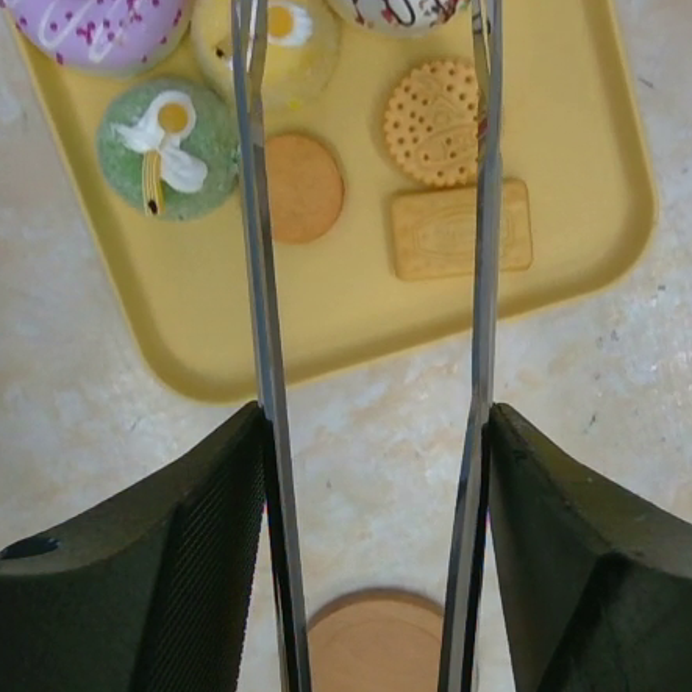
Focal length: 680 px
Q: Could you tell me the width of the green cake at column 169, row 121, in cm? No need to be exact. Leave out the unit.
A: 5
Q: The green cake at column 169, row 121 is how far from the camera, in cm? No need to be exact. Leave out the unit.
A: 24
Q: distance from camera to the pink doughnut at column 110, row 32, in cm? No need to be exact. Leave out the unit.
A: 23
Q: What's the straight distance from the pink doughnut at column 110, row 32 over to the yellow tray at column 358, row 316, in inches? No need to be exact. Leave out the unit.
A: 6
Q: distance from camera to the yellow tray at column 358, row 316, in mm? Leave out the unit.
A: 288
